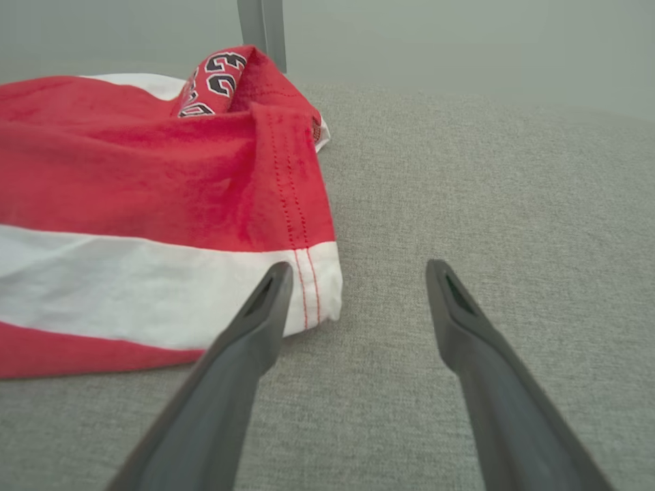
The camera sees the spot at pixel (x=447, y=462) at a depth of 11.8 cm.
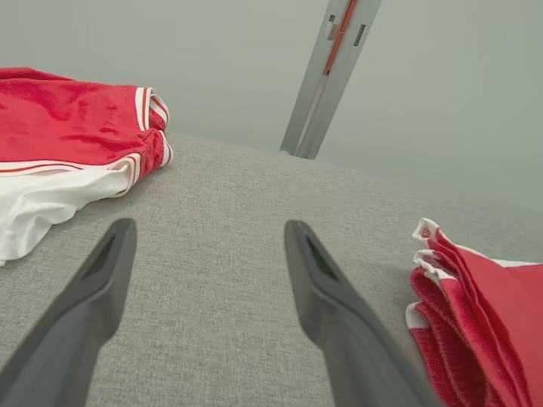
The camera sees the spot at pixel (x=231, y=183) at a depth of 34.8 cm.
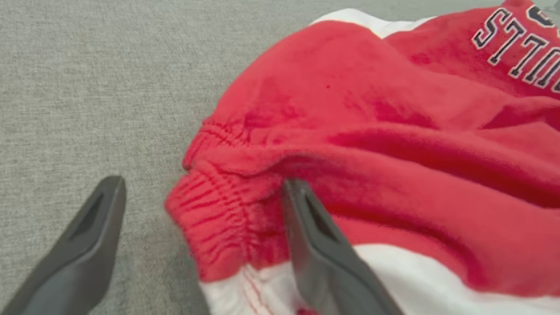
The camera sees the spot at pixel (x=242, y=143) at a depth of 14.3 cm.
